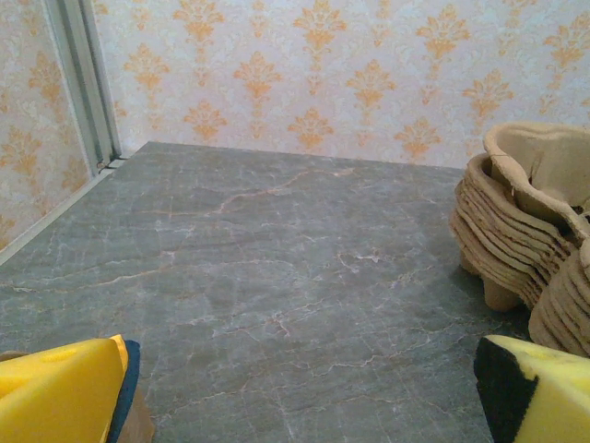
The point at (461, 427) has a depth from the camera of 195 mm.
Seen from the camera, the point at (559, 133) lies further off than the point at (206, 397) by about 58 mm.
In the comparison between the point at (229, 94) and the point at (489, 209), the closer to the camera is the point at (489, 209).
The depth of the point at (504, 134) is 255 mm.
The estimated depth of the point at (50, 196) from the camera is 435 mm.
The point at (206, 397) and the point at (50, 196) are 361 mm apart.
